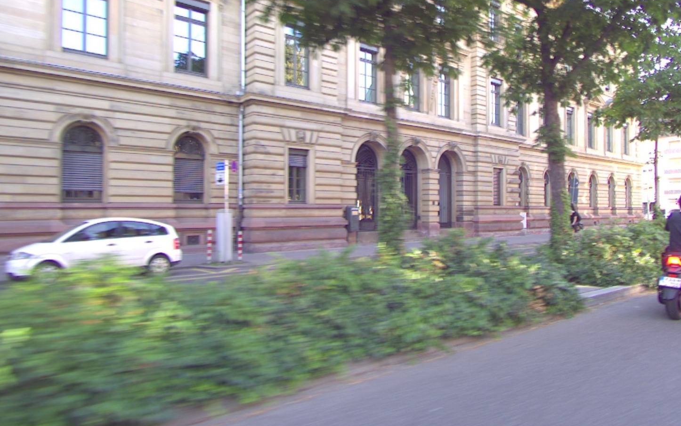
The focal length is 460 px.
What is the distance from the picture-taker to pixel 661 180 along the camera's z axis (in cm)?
6291

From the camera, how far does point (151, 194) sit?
53.6 ft

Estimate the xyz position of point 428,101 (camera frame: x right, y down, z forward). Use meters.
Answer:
(4.61, -5.59, 23.76)

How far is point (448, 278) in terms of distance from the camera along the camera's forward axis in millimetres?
5632

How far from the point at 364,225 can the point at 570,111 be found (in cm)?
2141

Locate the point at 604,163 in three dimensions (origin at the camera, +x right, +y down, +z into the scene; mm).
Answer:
(22220, -3994, 38113)

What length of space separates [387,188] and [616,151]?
133ft

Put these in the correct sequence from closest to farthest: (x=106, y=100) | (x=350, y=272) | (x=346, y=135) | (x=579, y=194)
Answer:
(x=350, y=272)
(x=106, y=100)
(x=346, y=135)
(x=579, y=194)

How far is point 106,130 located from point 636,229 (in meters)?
15.5

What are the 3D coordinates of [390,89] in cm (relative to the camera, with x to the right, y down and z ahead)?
(77, -182, 701)

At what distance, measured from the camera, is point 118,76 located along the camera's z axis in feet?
50.1

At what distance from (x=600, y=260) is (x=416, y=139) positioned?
50.3ft

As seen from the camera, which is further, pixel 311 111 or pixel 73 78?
pixel 311 111

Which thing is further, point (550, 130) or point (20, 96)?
point (20, 96)

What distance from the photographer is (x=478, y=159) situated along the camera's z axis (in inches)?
1030

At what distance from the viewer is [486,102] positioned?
26613mm

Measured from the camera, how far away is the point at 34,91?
14169 mm

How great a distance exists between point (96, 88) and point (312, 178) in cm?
826

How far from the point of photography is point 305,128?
19.0m

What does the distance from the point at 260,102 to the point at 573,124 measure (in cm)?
2739

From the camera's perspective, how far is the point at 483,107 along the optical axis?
26586mm

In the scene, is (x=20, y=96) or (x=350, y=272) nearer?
(x=350, y=272)

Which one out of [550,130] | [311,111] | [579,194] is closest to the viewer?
[550,130]
